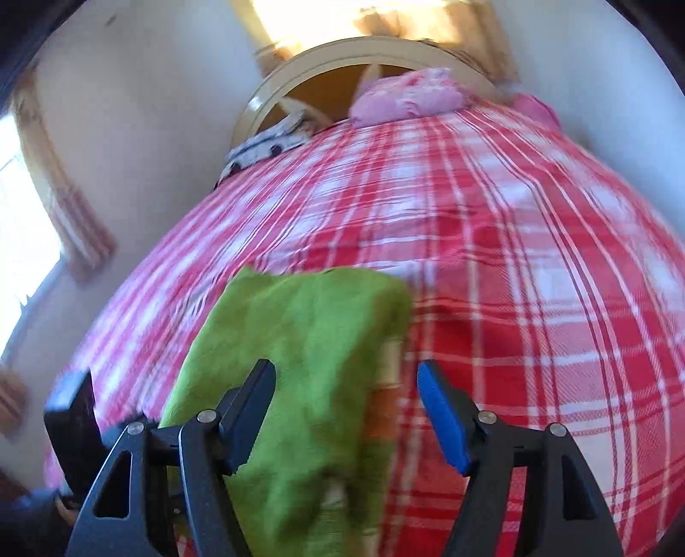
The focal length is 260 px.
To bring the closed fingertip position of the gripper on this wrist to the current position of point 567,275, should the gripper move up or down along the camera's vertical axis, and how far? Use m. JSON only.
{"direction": "up", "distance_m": 0.052}

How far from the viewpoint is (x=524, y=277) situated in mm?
182

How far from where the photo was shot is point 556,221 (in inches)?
8.14

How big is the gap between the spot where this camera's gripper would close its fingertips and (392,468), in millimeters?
74

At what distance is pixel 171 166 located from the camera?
1527mm

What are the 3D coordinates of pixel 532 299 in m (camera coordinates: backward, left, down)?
(-0.166, -0.147, 0.004)

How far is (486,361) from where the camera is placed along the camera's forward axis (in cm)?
15.7

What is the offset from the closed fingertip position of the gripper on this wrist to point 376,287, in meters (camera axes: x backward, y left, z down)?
(-0.066, -0.023, -0.041)

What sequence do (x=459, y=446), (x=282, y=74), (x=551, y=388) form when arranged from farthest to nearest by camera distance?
(x=282, y=74), (x=551, y=388), (x=459, y=446)

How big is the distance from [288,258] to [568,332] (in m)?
0.325

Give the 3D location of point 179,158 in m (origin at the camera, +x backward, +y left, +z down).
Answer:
(-1.591, 1.333, -1.094)

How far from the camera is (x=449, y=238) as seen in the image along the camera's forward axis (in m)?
0.251

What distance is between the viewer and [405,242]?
0.899 feet

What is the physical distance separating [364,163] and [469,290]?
1.478ft

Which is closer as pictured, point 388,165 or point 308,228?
point 308,228

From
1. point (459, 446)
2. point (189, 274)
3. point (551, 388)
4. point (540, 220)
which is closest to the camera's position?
point (459, 446)

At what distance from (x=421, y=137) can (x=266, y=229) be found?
46.7cm

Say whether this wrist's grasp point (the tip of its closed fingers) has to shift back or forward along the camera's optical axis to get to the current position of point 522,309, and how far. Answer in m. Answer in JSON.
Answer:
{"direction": "forward", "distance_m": 0.036}

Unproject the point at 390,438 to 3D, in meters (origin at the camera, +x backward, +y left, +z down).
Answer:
(-0.130, -0.026, 0.081)

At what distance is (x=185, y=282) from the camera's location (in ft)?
1.484

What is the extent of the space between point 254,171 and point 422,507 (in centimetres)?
126.7

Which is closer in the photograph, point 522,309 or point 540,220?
point 522,309

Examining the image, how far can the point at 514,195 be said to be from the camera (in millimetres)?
261

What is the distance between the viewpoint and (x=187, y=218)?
0.974 meters

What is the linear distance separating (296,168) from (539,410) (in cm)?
83.3

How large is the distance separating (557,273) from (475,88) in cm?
134.1
